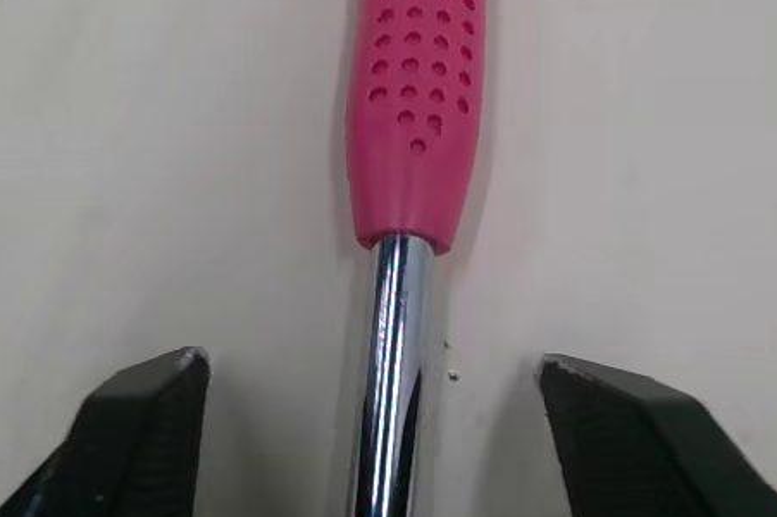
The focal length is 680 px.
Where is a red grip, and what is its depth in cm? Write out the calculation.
Location: (414, 112)
Edge pixels: (354, 68), (481, 81)
Size in pixels = √((481 - 354)² + (81 - 68)²) = 128 px
Actual size ≈ 2.1 cm
Depth = focal length · actual size / size in pixels = 680 · 2.1 / 128 = 11.2 cm
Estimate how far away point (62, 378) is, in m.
0.106
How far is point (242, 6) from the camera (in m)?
0.125
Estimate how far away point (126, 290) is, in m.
0.110
